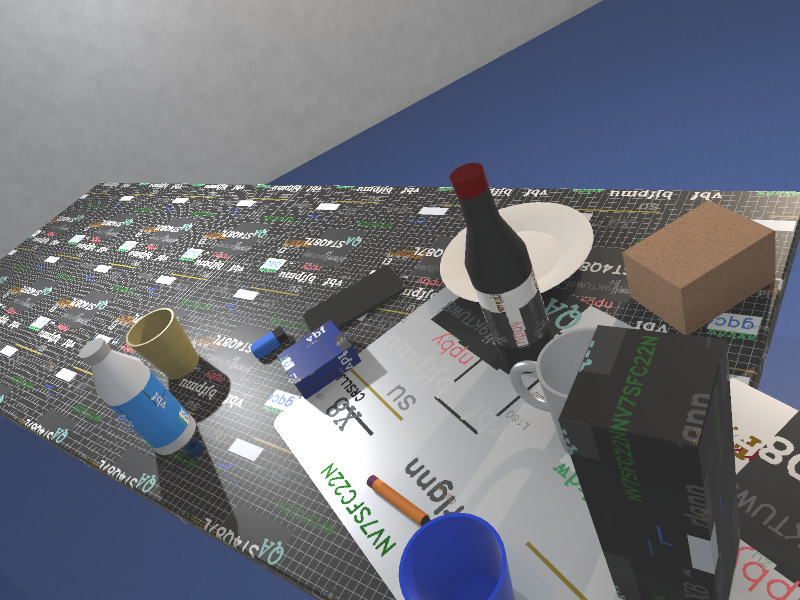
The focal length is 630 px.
Which is at less depth: the box at [657, 461] or the bottle at [138, 397]?
the box
The cup at [165, 346] is how far from the camera (centimeters)?
roughly 84.1cm
whats closer to the camera the spot at [616, 557] or the spot at [769, 266]
the spot at [616, 557]
please estimate depth for the spot at [95, 475]
Give it in centimeters.
roughly 192.9cm
Length of the straight line joining the cup at [165, 346] and the bottle at [138, 397] (centimeters)?
roughly 13.2cm
Let me know the depth of the spot at [623, 575]. Give it in centimeters.
roughly 43.6cm
